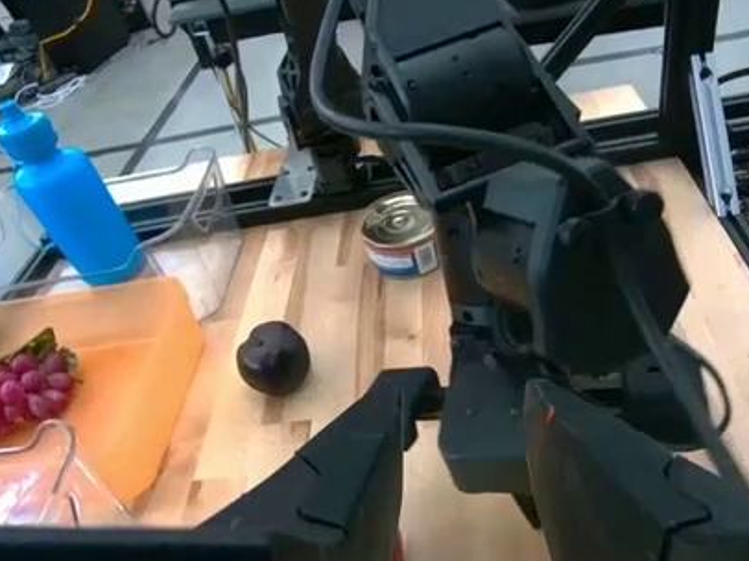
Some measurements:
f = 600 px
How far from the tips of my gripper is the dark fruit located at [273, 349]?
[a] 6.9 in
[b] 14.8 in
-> [b]
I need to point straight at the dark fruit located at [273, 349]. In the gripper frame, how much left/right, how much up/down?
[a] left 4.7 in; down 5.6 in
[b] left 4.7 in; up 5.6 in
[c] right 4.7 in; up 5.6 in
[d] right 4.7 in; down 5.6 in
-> [a]
